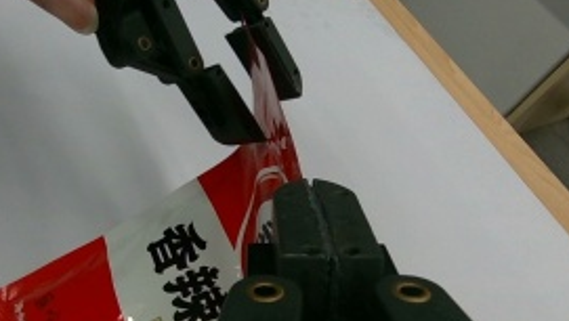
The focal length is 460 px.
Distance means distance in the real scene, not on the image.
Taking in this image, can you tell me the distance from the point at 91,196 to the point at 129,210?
2.4 cm

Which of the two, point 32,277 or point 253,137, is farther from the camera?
point 32,277

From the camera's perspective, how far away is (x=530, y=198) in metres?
0.42

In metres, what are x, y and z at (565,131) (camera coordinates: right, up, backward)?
(1.063, 0.109, -1.761)

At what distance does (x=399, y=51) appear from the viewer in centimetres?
50.4

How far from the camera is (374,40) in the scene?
50.0 centimetres

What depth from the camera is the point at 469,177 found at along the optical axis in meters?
0.41

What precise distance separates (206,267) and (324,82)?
0.26 m

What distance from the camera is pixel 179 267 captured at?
213 mm

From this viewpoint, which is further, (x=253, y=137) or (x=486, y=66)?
(x=486, y=66)

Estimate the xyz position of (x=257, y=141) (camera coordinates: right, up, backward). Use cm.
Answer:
(-1.2, 0.8, -19.8)

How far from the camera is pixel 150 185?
0.959 ft

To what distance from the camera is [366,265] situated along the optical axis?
8.3cm

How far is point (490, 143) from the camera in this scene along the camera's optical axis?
45.5 cm

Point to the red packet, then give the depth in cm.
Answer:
[99,284], 21.5 cm

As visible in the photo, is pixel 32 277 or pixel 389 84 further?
pixel 389 84

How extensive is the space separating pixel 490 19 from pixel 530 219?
122.0 cm

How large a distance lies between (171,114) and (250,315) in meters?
0.29
